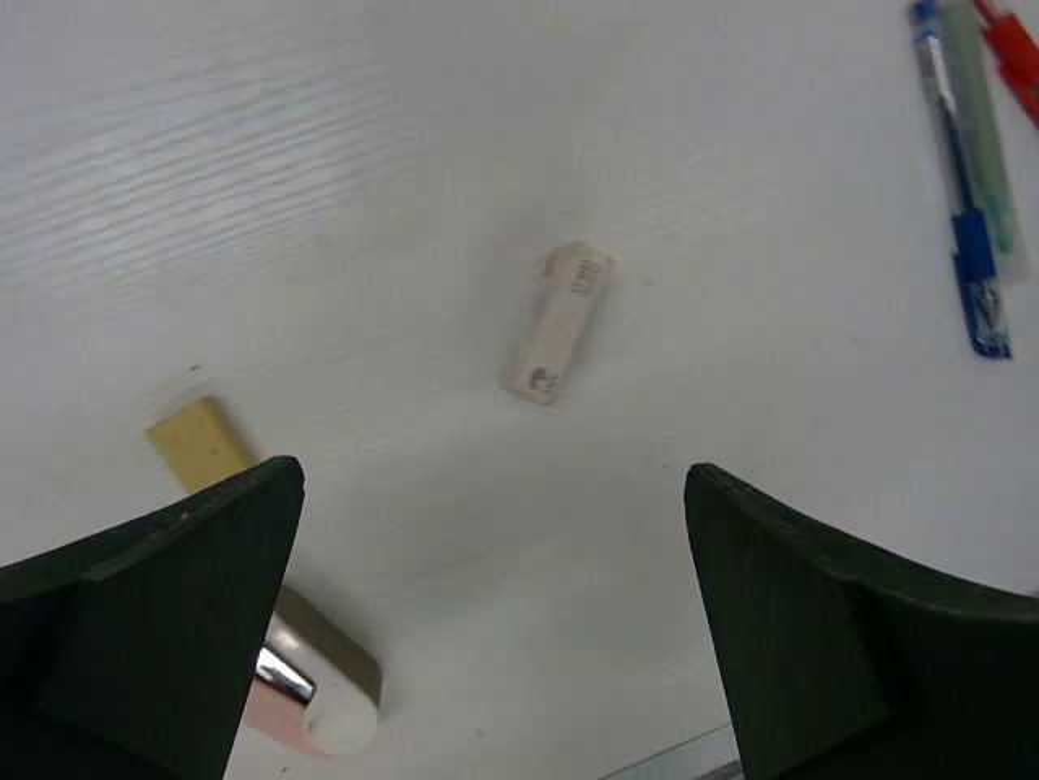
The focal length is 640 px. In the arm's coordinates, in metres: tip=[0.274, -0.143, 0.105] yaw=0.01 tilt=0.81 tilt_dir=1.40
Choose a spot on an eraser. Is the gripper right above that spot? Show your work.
Eraser: pixel (575, 275)
Spot straight below the gripper: (453, 424)
Error right in the picture ≈ 0.037 m
Error up in the picture ≈ 0.053 m
Picture right, in the arm's axes = (cos(yaw), sin(yaw)) = (cos(0.01), sin(0.01)) = (1.000, 0.010)
Picture up, in the arm's axes = (-sin(yaw), cos(yaw)) = (-0.010, 1.000)
Move = error right · picture right + error up · picture up = 0.037 · (1.000, 0.010) + 0.053 · (-0.010, 1.000) = (0.036, 0.053) m
New position = tip + move = (0.274, -0.143) + (0.036, 0.053) = (0.310, -0.090) m
Distance to move = √(0.036² + 0.053²) = 0.064 m
Lined up (within 0.02 m)? 0.064 ≥ 0.02, so no
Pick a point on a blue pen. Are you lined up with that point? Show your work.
Blue pen: pixel (976, 267)
Spot straight below the gripper: (453, 424)
Error right in the picture ≈ 0.213 m
Error up in the picture ≈ 0.063 m
Picture right, in the arm's axes = (cos(yaw), sin(yaw)) = (cos(0.01), sin(0.01)) = (1.000, 0.010)
Picture up, in the arm's axes = (-sin(yaw), cos(yaw)) = (-0.010, 1.000)
Move = error right · picture right + error up · picture up = 0.213 · (1.000, 0.010) + 0.063 · (-0.010, 1.000) = (0.212, 0.065) m
New position = tip + move = (0.274, -0.143) + (0.212, 0.065) = (0.486, -0.078) m
Distance to move = √(0.212² + 0.065²) = 0.222 m
Lined up (within 0.02 m)? 0.222 ≥ 0.02, so no
